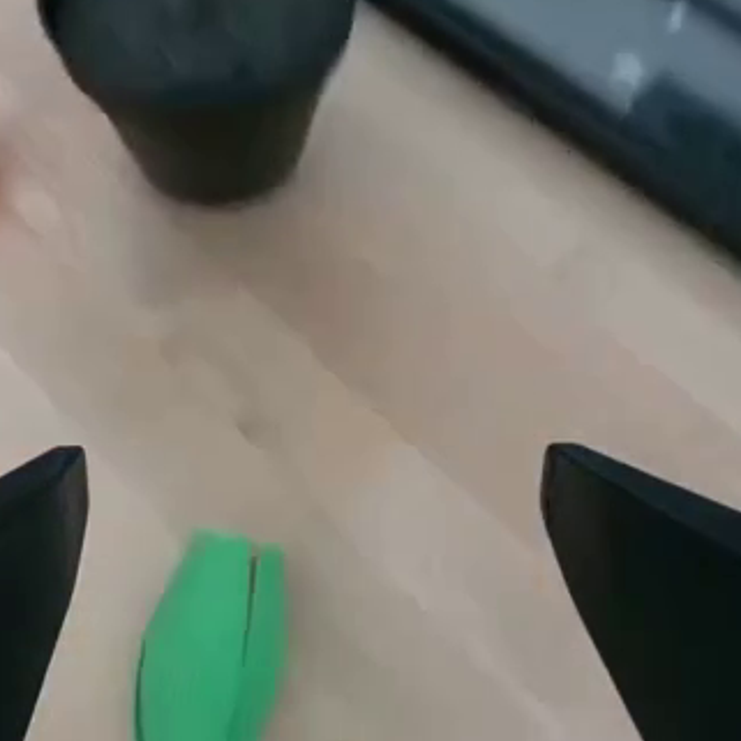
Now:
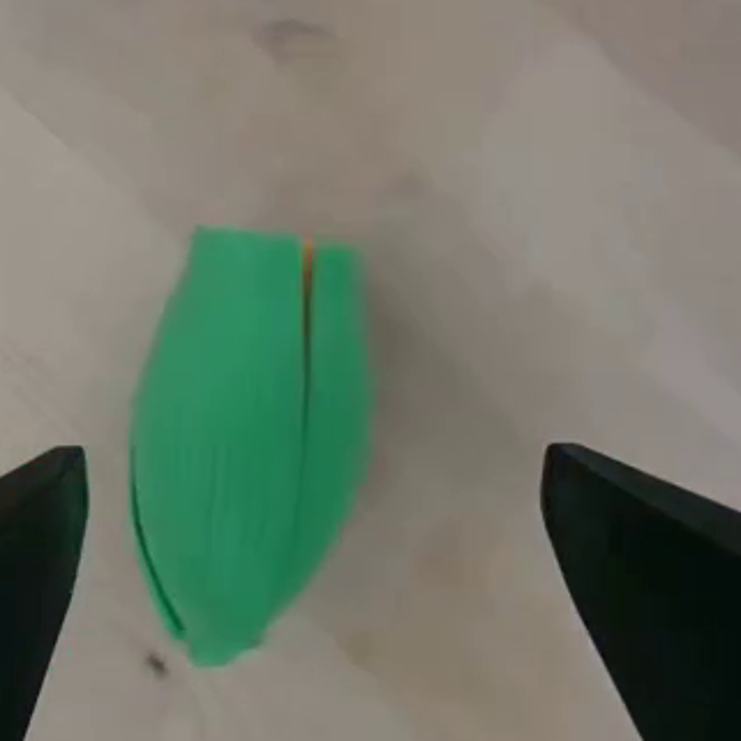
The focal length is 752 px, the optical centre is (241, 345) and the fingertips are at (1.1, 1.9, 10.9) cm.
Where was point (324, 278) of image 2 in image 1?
[265, 563]
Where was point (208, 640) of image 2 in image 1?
out of view
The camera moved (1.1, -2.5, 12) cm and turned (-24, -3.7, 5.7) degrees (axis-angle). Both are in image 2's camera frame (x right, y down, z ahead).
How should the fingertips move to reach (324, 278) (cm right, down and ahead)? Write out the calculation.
Match in image 1: (265, 563)
Lens distortion: small
Without the rotation = (265, 563) rotated by (24, 3.7, -5.7) degrees = (318, 236)
Disparity in y = 236 − 278 = -42 px
Pixels from centre = 236 − 345 = -109 px
Depth = (focal length × move down − pixels from centre × move ahead) ÷ disparity = (752 × (-2.5) − (-109) × 12) ÷ (-42) = (-1880 − (-1308)) ÷ (-42) = -572 ÷ (-42) = 13.6 cm
Right of the camera = (x − centre x) × depth ÷ focal length = (324 − 241) × 13.6 ÷ 752 = 1.5 cm
Down from the camera = (y − centre y) × depth ÷ focal length = (278 − 345) × 13.6 ÷ 752 = -1.2 cm
From the fingertips = (right, down, depth) − fingertips = (1.5, -1.2, 13.6) − (1.1, 1.9, 10.9) = (0.4, -3.1, 2.7) cm
Would the fingertips close on that exact spot? no
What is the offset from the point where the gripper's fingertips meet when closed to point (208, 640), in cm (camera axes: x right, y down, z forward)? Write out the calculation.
Match in image 1: out of view, so can't triangulate
Depth by eye ≈ 14.2 cm
Right of the camera = (x − centre x) × depth ÷ focal length = (208 − 241) × 14.2 ÷ 752 = -0.6 cm
Down from the camera = (y − centre y) × depth ÷ focal length = (640 − 345) × 14.2 ÷ 752 = 5.6 cm
From the fingertips = (right, down, depth) − fingertips = (-0.6, 5.6, 14.2) − (1.1, 1.9, 10.9) = (-1.7, 3.7, 3.3) cm
Would the fingertips close on that exact spot? no
